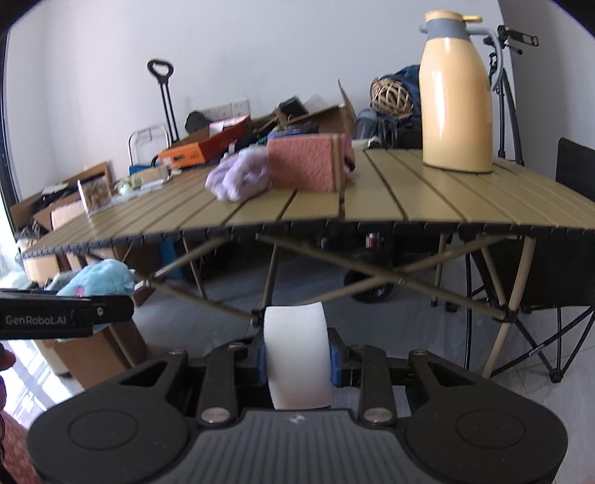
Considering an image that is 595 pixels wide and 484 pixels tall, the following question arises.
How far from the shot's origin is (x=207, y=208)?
33.6 centimetres

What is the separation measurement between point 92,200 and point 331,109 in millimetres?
754

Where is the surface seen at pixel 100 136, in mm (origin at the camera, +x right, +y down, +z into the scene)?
(-1243, -824, 1252)

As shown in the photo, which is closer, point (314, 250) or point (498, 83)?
point (314, 250)

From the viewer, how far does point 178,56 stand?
40.07 inches

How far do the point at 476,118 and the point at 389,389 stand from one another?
473mm

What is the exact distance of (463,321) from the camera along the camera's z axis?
2.466 ft

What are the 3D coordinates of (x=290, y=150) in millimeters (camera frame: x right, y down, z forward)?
(-10, -147, 324)

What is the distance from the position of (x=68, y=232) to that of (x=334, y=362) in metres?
0.596

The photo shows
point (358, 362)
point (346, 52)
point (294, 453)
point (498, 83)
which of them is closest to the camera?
point (294, 453)

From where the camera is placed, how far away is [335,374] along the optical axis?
0.323ft

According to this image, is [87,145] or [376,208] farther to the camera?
[87,145]

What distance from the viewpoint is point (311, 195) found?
1.055ft

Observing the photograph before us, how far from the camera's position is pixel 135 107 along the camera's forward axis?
1.168m

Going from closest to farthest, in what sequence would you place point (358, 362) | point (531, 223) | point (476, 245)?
point (358, 362), point (531, 223), point (476, 245)

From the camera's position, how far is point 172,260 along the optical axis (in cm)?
115.5

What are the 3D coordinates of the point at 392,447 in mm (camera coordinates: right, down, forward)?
(18, 35, 44)

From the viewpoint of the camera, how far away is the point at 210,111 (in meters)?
1.175

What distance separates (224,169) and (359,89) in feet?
3.476

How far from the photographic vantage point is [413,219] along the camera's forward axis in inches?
8.97

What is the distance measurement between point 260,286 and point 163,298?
43.5 centimetres

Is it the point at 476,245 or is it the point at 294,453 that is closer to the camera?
the point at 294,453

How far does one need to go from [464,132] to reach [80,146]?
2.050 meters
